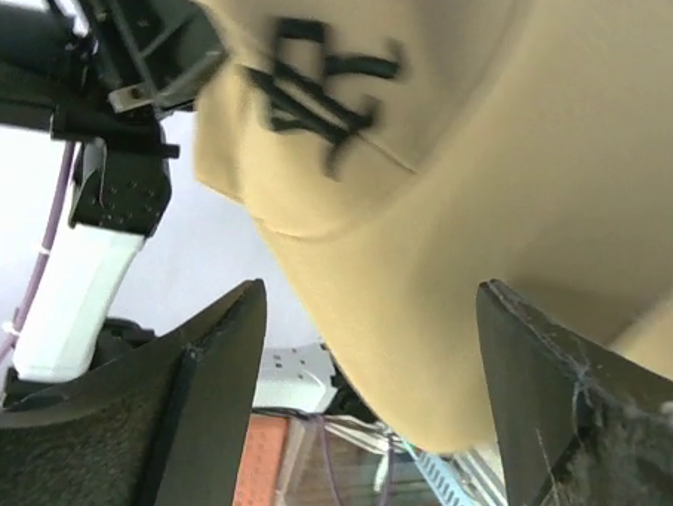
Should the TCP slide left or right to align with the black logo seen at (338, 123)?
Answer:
left
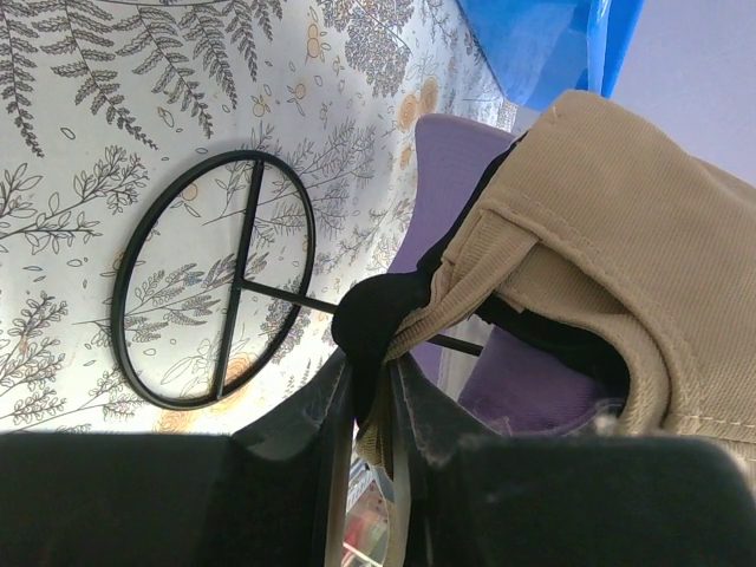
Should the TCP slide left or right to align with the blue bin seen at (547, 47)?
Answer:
right
